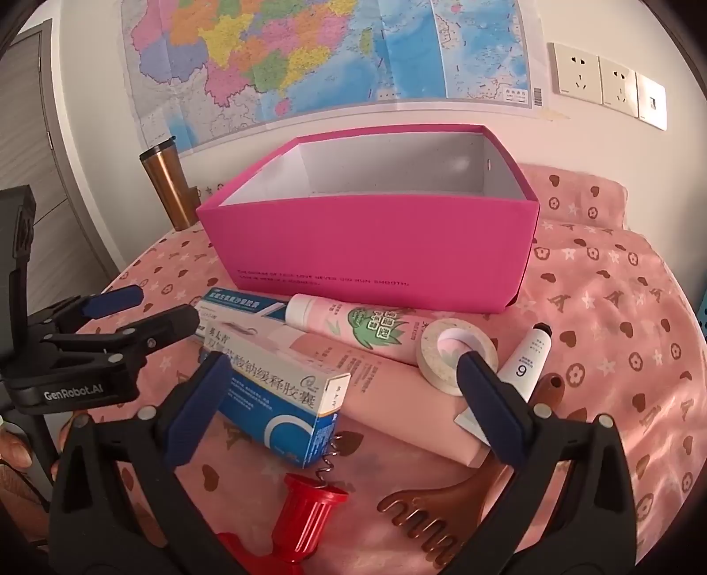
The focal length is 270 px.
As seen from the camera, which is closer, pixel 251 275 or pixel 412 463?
pixel 412 463

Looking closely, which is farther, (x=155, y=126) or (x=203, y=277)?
(x=155, y=126)

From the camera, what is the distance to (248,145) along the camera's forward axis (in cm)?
47.7

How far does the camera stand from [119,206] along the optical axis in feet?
2.814

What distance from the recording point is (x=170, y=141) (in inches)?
16.35

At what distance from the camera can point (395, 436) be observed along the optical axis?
0.139m

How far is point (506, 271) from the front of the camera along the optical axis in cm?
17.2

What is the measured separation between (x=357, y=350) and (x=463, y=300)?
0.096 meters

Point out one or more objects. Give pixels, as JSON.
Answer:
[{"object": "tape roll", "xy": [455, 354]}]

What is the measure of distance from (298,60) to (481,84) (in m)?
0.288

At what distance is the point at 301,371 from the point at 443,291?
129 mm

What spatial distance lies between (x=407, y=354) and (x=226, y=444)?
14.5 centimetres

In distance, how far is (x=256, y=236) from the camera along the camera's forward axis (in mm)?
229

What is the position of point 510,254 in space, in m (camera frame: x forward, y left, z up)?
(0.162, -0.116, 0.015)

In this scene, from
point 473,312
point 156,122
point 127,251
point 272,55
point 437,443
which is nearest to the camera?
point 437,443

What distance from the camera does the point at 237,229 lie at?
0.230 meters

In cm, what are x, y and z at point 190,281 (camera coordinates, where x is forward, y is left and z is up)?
(33.5, 21.2, -0.6)

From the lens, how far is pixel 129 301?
0.177 metres
